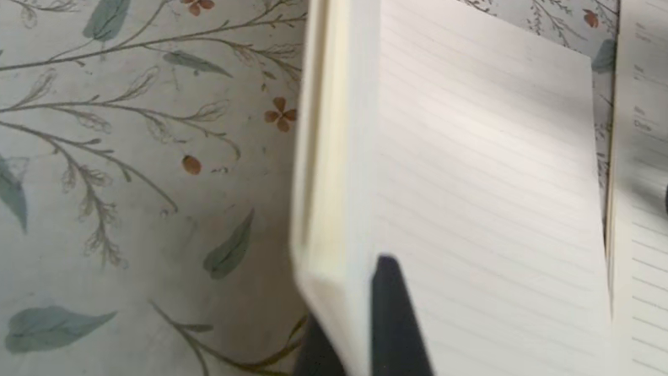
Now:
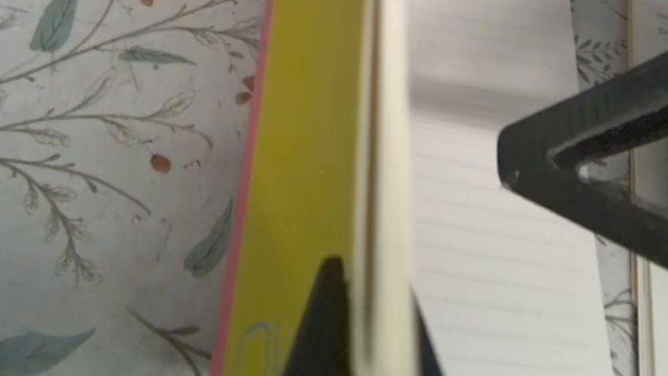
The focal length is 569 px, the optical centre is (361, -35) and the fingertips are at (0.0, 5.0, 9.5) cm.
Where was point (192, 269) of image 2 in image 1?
[211, 271]
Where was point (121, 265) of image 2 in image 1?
[146, 255]
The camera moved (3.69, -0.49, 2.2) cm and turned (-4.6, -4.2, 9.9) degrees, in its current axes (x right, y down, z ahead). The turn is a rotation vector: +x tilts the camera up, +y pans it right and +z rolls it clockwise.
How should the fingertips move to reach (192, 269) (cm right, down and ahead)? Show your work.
In image 1: (211, 271)
Lens distortion: small
Without the rotation = (211, 271) rotated by (4.6, 4.2, -9.9) degrees = (307, 227)
Shift in x = 307 − 192 = 115 px
Pixels from centre = 307 − 361 = -54 px
Depth = (focal length × move right − pixels from centre × move ahead) / shift = (569 × 3.69 − (-54) × 2.2) / 115 = (2099.61 − (-118.8)) / 115 = 2218.41 / 115 = 19.3 cm
Right of the camera ≈ -5.7 cm
Down from the camera ≈ 9.7 cm
Offset = (right, down, depth) − fingertips = (-5.7, 9.7, 19.3) − (0.0, 5.0, 9.5) = (-5.7, 4.7, 9.8) cm
Between the fingers? no
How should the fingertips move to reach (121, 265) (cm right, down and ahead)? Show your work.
In image 1: (146, 255)
Lens distortion: small
Without the rotation = (146, 255) rotated by (4.6, 4.2, -9.9) degrees = (245, 221)
Shift in x = 245 − 121 = 124 px
Pixels from centre = 245 − 361 = -116 px
Depth = (focal length × move right − pixels from centre × move ahead) / shift = (569 × 3.69 − (-116) × 2.2) / 124 = (2099.61 − (-255.2)) / 124 = 2354.81 / 124 = 19.0 cm
Right of the camera ≈ -8.0 cm
Down from the camera ≈ 9.4 cm
Offset = (right, down, depth) − fingertips = (-8.0, 9.4, 19.0) − (0.0, 5.0, 9.5) = (-8.0, 4.4, 9.5) cm
Between the fingers? no
